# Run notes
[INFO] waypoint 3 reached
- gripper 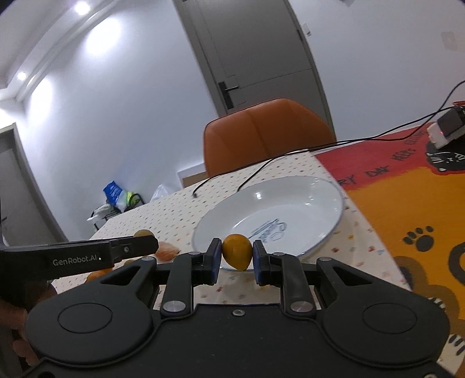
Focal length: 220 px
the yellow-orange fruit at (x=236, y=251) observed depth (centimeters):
12.3
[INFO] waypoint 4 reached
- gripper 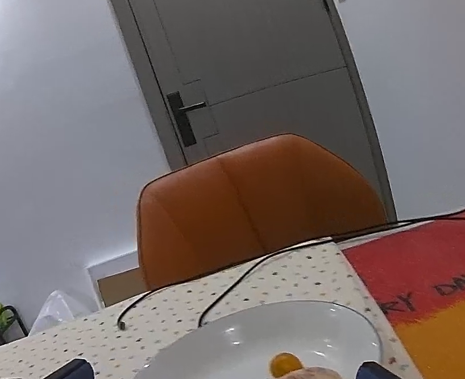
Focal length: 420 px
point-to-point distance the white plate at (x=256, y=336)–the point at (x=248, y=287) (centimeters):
15.9
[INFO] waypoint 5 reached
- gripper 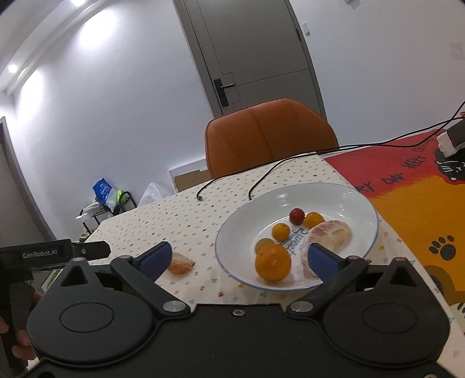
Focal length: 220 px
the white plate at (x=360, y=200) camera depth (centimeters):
24.5
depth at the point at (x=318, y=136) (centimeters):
68.9
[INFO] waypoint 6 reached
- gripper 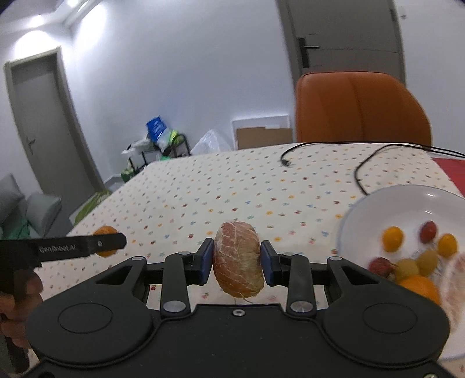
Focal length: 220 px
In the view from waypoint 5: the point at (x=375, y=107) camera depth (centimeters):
85.9
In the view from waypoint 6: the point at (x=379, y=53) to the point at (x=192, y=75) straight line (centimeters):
143.0
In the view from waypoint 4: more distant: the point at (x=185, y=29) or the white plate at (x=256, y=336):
point at (x=185, y=29)
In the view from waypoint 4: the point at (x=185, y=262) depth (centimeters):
68.3
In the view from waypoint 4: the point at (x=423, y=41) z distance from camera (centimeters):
104.7
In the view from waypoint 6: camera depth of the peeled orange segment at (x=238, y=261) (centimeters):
11.2
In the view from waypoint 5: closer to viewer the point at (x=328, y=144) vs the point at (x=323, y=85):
point at (x=328, y=144)
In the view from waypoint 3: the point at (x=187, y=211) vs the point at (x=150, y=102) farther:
point at (x=150, y=102)
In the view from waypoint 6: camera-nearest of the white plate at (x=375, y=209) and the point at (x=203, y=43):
white plate at (x=375, y=209)
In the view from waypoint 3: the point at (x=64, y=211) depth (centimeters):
208.0
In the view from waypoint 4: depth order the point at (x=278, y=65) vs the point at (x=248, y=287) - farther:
point at (x=278, y=65)
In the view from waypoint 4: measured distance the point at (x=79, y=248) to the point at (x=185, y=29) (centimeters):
104.3
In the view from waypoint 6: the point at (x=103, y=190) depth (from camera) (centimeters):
230.4
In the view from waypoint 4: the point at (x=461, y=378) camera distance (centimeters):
24.6
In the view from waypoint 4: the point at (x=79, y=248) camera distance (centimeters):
178.5
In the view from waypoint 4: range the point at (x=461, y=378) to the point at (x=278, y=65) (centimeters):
157.1
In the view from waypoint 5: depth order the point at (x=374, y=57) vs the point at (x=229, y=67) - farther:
point at (x=229, y=67)
